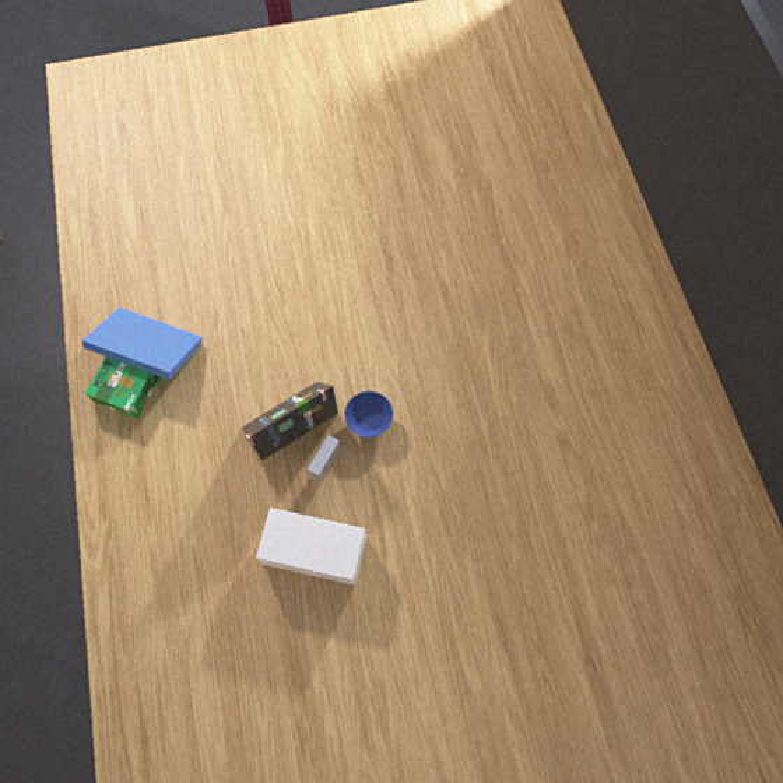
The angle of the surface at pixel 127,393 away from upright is 89°.
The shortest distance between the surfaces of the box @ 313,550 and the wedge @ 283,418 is 0.096 m.
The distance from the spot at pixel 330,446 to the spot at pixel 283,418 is 0.097 m.
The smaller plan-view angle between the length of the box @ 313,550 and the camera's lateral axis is 12°.
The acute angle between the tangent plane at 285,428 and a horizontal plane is 90°.
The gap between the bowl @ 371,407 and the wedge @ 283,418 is 0.013 m.
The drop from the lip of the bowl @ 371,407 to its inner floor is 0.024 m.
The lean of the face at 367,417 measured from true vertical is 90°.
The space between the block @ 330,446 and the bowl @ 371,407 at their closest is 0.029 m.
